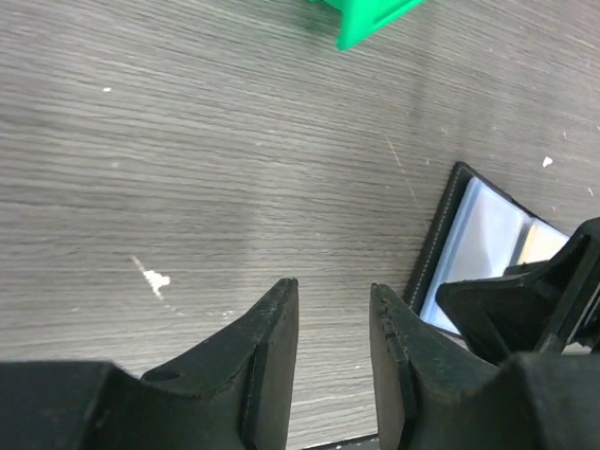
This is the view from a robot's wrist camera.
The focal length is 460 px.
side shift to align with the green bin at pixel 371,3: right by 17 millimeters
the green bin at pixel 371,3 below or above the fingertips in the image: above
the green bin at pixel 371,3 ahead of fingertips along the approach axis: 123 millimeters
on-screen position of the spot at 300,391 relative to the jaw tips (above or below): below
